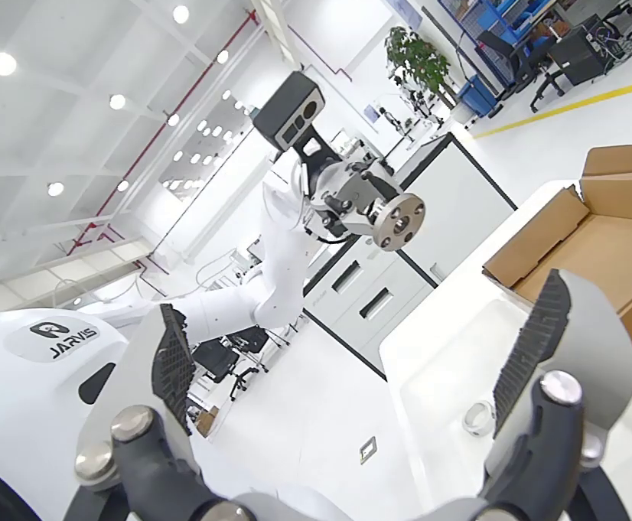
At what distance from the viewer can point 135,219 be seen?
21.149 ft

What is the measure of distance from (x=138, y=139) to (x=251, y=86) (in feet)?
6.13

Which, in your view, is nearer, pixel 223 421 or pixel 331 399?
pixel 331 399

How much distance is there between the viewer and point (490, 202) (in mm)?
1119

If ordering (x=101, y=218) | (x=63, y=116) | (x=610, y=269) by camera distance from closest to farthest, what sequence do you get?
(x=610, y=269), (x=63, y=116), (x=101, y=218)

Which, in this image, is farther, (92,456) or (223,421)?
(223,421)

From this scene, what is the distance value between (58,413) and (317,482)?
2.17 meters

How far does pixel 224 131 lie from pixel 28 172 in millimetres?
2648

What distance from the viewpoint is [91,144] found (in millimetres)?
5151

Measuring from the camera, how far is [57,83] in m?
4.00

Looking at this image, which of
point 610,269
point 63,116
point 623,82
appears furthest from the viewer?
point 63,116

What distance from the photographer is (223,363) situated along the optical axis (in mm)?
4303

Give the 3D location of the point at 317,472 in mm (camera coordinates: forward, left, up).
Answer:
(2264, 18, -1353)

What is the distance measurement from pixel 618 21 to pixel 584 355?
462.3 centimetres

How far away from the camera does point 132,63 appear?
468.8 centimetres

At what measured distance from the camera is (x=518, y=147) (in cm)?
331.6

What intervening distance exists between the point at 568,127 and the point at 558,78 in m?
1.45

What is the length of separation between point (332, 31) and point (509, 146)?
370.4 cm

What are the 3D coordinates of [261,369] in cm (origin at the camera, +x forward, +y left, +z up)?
(468.8, 72.6, -138.2)

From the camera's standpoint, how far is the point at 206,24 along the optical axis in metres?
5.20

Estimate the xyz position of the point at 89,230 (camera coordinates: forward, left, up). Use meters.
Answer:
(6.214, 3.533, 0.438)

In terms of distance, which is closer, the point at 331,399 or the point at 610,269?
the point at 610,269

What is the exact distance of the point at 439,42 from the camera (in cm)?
419.0
